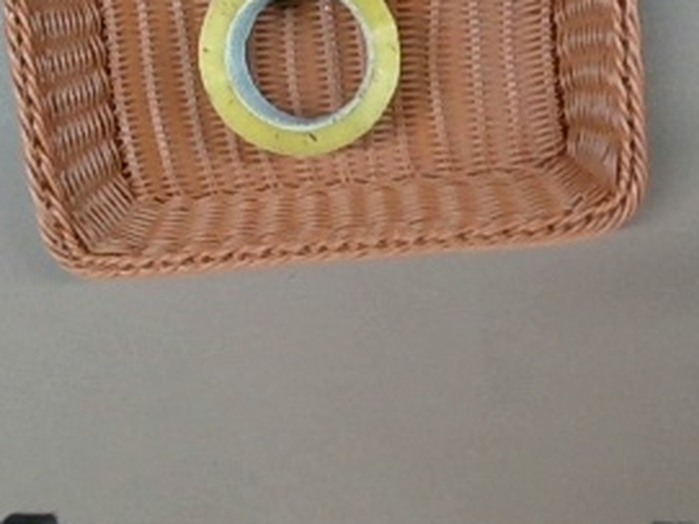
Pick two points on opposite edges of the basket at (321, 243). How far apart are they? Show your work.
Physical span ≈ 34.3 cm
Edges: (12, 61), (634, 7)
Span in pixels = √((634 - 12)² + (61 - 7)²) = 624 px
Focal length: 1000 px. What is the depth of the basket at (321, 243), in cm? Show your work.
Depth = focal length · physical span / span in pixels = 1000 · 34.3 / 624 = 55.0 cm
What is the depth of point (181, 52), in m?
0.606
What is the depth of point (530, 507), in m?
0.649
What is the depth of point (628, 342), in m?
0.633
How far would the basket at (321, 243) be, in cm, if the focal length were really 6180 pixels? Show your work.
Depth = focal length · physical span / span in pixels = 6180 · 34.3 / 624 = 339.7 cm
